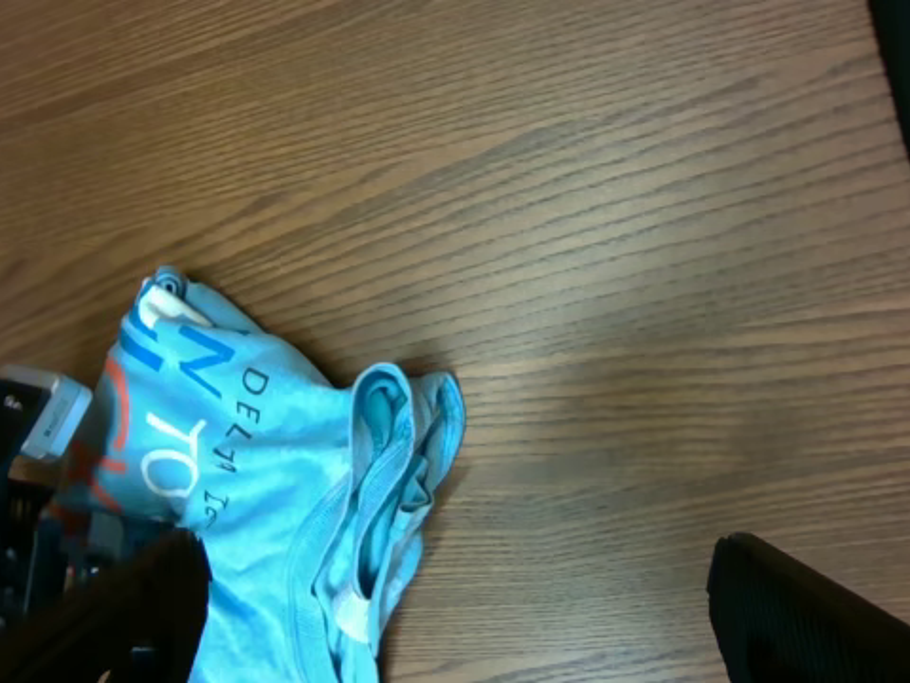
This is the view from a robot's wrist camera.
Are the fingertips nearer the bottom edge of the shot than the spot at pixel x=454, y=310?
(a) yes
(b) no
a
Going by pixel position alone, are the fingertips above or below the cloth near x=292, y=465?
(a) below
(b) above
a
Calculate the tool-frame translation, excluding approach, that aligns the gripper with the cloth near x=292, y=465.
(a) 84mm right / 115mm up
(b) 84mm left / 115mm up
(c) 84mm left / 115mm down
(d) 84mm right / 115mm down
c
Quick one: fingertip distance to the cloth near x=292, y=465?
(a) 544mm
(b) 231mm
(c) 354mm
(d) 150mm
b
